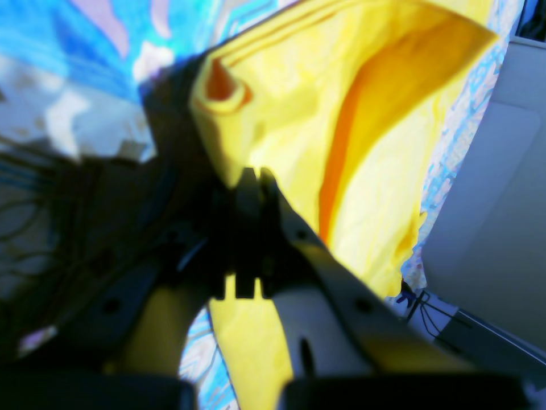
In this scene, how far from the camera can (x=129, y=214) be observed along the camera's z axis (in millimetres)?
89

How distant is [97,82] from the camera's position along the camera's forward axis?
0.227 feet

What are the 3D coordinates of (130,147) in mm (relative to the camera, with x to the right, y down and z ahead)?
(-39, -16, 81)

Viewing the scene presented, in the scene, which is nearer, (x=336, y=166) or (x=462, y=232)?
(x=336, y=166)

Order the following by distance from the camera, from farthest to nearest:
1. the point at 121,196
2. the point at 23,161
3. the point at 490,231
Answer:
1. the point at 490,231
2. the point at 121,196
3. the point at 23,161

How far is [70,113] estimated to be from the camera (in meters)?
0.067

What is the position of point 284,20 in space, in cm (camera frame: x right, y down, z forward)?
(0.3, -6.2, 10.5)

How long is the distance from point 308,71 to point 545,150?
71.8 cm

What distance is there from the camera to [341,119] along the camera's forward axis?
16.3 centimetres

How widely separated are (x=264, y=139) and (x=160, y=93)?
0.154ft

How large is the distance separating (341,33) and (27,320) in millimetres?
148

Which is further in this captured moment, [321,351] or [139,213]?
[139,213]

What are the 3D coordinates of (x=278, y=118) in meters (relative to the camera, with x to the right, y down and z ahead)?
(0.002, -0.034, 0.123)

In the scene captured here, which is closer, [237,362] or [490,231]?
[237,362]

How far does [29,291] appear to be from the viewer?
72 mm

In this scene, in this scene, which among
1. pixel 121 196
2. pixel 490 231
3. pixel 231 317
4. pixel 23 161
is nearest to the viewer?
pixel 23 161

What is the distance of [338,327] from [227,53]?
82mm

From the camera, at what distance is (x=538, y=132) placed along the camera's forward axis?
0.625 metres

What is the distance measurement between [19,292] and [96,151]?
0.040 meters

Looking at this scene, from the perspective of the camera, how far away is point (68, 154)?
0.069 metres

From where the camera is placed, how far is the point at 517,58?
1.878 ft

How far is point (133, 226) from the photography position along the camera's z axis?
0.091m
